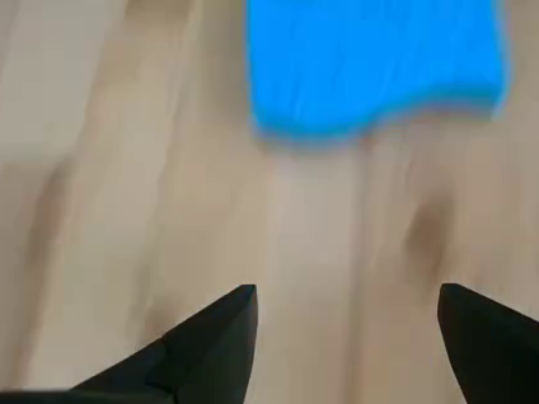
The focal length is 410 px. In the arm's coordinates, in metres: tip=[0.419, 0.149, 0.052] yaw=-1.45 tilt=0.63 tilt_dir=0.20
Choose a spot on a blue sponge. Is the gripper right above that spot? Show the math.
Blue sponge: at (354, 59)
Spot straight below the gripper: (350, 314)
Offset right in the picture: about 0.003 m
Offset up in the picture: about 0.100 m
Picture right, in the arm's axes = (cos(yaw), sin(yaw)) = (cos(-1.45), sin(-1.45)) = (0.121, -0.993)
Picture up, in the arm's axes = (-sin(yaw), cos(yaw)) = (0.993, 0.121)
Move = offset right * picture right + offset up * picture up = 0.003 * (0.121, -0.993) + 0.100 * (0.993, 0.121) = (0.100, 0.009) m
Goal = tip + move = (0.419, 0.149) + (0.100, 0.009) = (0.519, 0.158) m
Length of the move = sqrt(0.100^2 + 0.009^2) = 0.100 m
Lined up (within 0.02 m)? 0.100 >= 0.02, so no
